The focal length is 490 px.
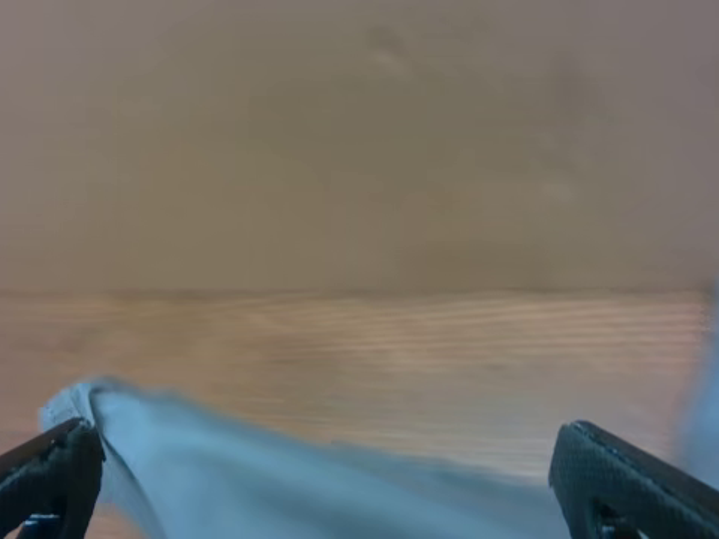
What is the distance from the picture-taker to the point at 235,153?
0.35m

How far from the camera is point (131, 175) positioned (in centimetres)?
37.4

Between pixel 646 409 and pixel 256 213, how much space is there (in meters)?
0.31

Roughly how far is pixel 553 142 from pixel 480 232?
0.09 m

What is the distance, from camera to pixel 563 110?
297 mm

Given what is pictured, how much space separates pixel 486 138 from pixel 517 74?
44 mm

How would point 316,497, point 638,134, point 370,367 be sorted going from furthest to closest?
point 370,367, point 316,497, point 638,134

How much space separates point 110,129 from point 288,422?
257 millimetres

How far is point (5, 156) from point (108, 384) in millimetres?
213

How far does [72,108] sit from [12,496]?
34.0cm

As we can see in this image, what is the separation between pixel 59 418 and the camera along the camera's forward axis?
0.41 metres

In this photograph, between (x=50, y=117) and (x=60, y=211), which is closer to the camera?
(x=50, y=117)

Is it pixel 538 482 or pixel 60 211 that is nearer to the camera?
pixel 538 482

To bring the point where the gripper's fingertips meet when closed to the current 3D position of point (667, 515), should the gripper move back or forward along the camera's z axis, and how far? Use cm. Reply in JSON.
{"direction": "back", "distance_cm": 2.6}

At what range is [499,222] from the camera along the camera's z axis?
0.37 meters

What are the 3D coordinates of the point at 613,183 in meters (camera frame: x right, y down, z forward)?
(0.168, -0.057, 0.333)

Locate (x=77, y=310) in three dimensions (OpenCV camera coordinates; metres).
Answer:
(-0.309, 0.045, 0.510)

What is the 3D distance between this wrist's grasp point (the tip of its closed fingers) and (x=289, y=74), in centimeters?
25.7

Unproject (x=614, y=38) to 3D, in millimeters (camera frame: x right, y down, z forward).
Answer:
(135, -123, 264)

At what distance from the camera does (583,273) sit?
0.40 meters

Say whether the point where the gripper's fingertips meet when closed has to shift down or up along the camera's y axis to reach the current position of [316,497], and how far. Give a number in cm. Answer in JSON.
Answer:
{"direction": "down", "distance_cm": 12.1}

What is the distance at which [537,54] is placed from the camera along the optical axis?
275mm

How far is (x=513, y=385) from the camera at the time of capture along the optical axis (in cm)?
36.1

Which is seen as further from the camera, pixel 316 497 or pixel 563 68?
pixel 316 497

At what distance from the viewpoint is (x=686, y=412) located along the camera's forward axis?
327 millimetres

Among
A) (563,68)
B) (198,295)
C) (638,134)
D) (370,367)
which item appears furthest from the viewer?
(198,295)

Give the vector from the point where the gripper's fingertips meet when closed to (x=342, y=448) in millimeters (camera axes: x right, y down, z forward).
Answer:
(-6, 94, 255)
